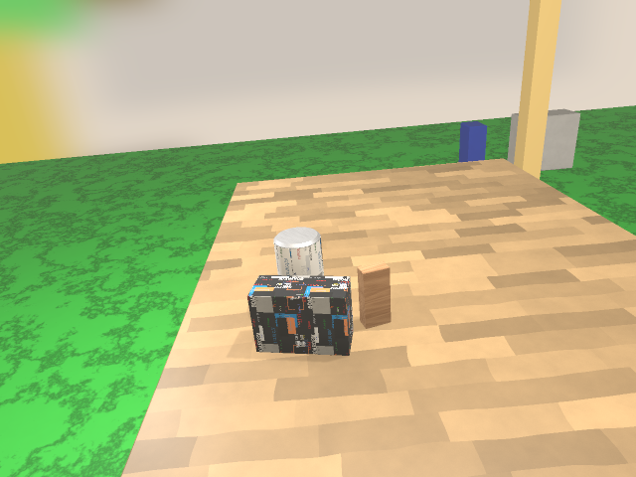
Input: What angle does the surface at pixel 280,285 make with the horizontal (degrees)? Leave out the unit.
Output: 0
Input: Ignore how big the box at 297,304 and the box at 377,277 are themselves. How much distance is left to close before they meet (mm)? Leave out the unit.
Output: 17
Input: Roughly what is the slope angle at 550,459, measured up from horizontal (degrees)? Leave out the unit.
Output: 0
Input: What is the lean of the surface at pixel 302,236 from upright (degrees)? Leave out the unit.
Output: 90
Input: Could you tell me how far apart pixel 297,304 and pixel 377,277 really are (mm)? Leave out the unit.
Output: 115
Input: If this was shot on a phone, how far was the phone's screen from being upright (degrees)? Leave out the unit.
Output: 24
